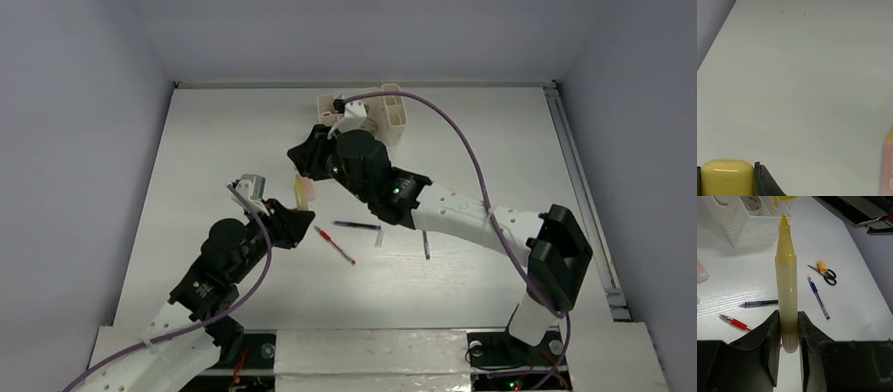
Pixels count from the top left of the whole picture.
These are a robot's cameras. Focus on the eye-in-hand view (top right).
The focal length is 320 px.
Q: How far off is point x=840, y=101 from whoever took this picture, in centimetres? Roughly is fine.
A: 45cm
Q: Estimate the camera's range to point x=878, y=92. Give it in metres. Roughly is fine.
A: 0.43m
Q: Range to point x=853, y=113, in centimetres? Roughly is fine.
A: 43cm
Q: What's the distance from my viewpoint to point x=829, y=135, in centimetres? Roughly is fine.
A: 43cm
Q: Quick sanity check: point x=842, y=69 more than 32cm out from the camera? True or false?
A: true
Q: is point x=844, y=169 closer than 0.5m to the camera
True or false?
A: true
